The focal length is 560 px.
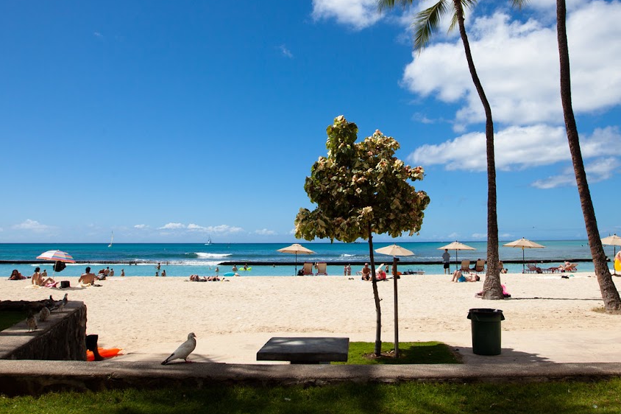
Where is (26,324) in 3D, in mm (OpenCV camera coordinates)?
(-3550, 1432, 7381)

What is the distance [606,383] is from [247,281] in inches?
1105

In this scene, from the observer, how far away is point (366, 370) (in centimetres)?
541

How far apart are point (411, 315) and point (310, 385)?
10458mm

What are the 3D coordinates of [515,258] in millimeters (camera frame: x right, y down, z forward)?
(24750, 5972, 66778)

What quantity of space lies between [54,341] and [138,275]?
3419 centimetres

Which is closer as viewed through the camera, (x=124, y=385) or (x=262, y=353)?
(x=124, y=385)

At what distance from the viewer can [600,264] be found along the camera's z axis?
13.8 meters

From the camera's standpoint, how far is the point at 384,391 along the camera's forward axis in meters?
5.08

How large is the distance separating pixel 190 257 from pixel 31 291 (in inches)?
1838

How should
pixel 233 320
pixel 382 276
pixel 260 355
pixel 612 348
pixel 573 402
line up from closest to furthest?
pixel 573 402 → pixel 260 355 → pixel 612 348 → pixel 233 320 → pixel 382 276

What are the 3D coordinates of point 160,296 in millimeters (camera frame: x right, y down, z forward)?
(-5827, 3387, 22588)

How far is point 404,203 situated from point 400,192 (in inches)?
6.4

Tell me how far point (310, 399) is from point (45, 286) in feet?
85.8

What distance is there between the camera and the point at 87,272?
29236 millimetres

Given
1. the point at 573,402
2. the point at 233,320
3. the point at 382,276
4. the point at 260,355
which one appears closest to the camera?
the point at 573,402

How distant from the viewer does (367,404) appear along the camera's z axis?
483cm

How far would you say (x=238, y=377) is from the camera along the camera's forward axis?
5217 millimetres

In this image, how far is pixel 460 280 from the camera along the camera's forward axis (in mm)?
28194

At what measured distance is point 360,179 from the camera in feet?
24.9

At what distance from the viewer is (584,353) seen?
8.81m

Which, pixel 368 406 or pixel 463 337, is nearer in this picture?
pixel 368 406

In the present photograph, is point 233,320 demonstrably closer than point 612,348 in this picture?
No
